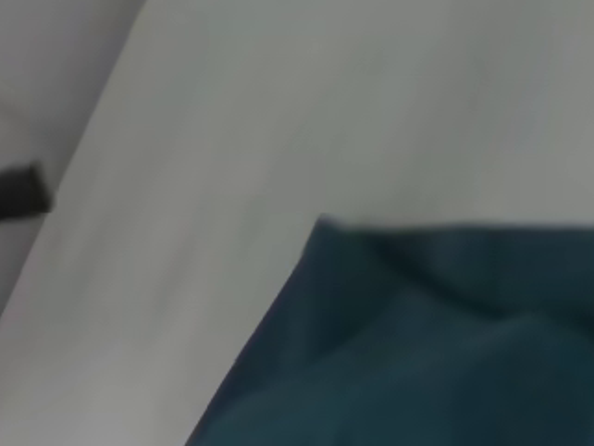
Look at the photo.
Question: Is it the white table near 504,2 or the point at 65,223 that's closer to the camera?
A) the white table near 504,2
B) the point at 65,223
Answer: A) the white table near 504,2

Question: Of the point at 543,50 and the point at 550,254, which has the smaller depth?
A) the point at 550,254
B) the point at 543,50
Answer: A) the point at 550,254

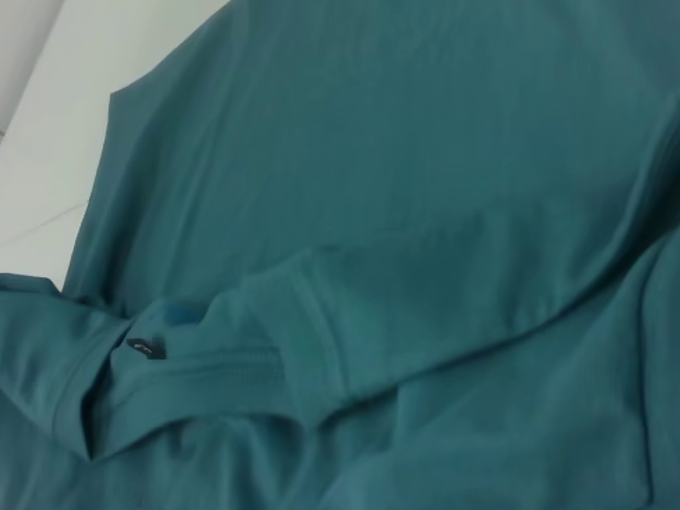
Question: Is it the point at 604,243 or the point at 68,3 that's closer to the camera?
A) the point at 604,243
B) the point at 68,3
Answer: A) the point at 604,243

Question: Of the point at 584,252 and the point at 293,509, which has the smaller depth?
A) the point at 584,252
B) the point at 293,509
Answer: A) the point at 584,252

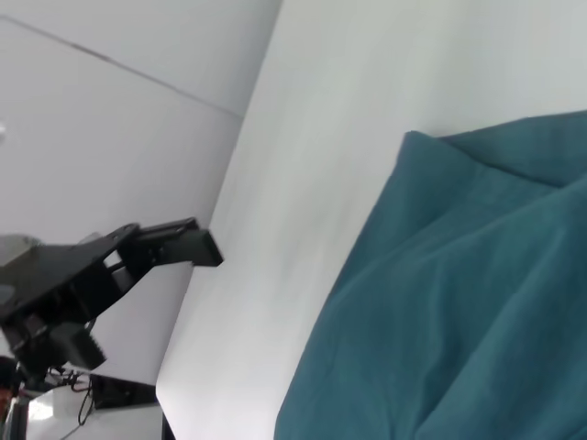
Question: Is it the shirt near 459,302 or the point at 118,141 that's closer to the camera?
A) the point at 118,141
B) the shirt near 459,302
Answer: B) the shirt near 459,302

Question: Of the point at 438,200 and the point at 261,360, which has the smaller depth?
A) the point at 438,200
B) the point at 261,360
Answer: A) the point at 438,200

